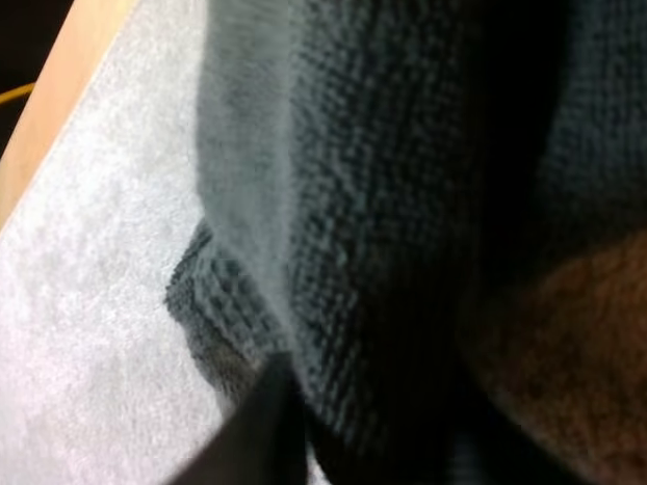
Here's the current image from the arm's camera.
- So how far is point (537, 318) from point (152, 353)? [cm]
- About 19.6 cm
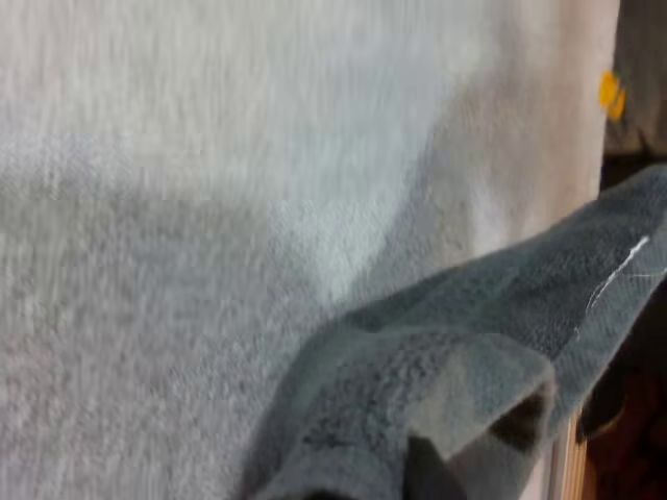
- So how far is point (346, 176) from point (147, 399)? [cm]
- About 11.2 cm
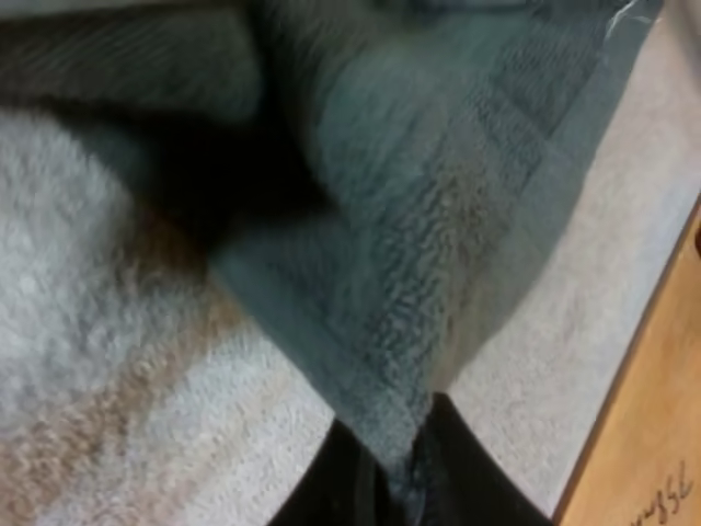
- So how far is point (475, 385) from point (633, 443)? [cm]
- About 11.8 cm
